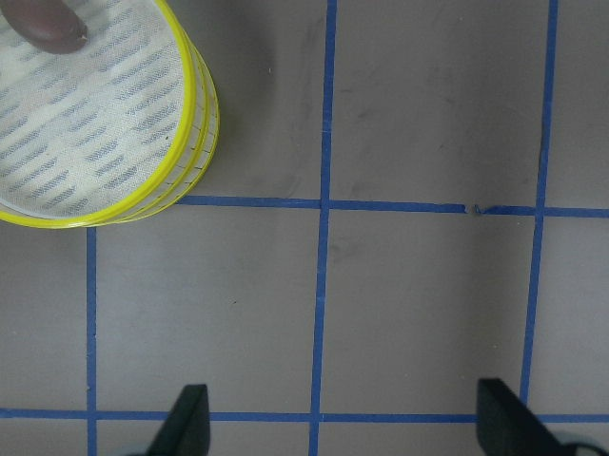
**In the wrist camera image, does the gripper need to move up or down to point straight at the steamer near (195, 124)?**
up

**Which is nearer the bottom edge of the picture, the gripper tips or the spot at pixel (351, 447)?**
the spot at pixel (351, 447)

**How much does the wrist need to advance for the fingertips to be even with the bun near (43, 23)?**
roughly 18.7 centimeters

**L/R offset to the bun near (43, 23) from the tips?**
left by 21.0 centimeters

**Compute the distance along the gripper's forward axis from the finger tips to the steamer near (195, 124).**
roughly 21.2 centimeters

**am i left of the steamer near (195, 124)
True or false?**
false

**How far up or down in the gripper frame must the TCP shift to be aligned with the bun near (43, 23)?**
up by 19.6 centimeters

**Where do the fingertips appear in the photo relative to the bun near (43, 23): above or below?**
below

